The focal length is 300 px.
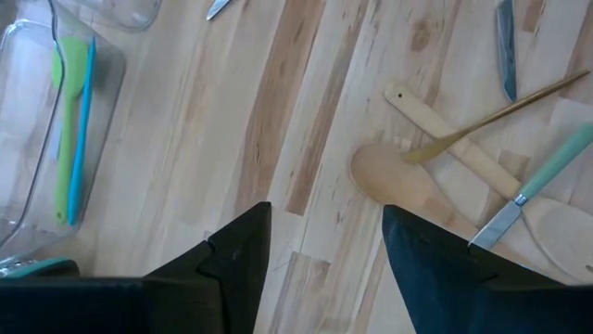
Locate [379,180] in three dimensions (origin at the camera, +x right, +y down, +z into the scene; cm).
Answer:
(8.6, 1.2, 32.1)

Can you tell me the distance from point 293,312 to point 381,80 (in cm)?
27.3

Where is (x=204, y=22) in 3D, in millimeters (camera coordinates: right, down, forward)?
(-106, -164, 334)

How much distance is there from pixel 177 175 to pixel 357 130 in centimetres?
20.7

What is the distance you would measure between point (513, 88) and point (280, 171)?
0.265 m

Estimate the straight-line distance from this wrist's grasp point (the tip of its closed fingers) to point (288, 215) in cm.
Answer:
22.6

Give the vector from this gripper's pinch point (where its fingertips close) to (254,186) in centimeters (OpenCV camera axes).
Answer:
(-5.9, -0.1, 22.4)

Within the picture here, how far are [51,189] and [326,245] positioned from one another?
32.3 cm

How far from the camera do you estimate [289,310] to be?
1.094ft

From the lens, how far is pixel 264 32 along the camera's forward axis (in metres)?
0.331

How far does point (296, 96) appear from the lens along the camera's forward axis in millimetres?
330

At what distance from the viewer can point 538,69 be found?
1.037 feet

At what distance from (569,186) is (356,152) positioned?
0.229m

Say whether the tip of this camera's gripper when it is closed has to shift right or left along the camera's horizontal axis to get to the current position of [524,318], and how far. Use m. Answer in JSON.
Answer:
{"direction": "right", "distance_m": 0.026}

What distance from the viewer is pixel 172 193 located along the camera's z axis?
339 mm

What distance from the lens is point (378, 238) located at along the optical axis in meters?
0.327

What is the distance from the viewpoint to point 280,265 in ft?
1.093

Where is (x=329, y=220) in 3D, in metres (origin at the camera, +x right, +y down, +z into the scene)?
(0.034, 0.056, 0.330)

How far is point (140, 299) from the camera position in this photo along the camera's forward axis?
3.5cm

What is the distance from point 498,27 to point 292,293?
0.364 m

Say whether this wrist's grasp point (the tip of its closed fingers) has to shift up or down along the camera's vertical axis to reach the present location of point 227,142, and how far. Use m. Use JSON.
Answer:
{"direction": "up", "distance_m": 0.049}

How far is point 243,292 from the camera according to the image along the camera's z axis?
2.88 inches
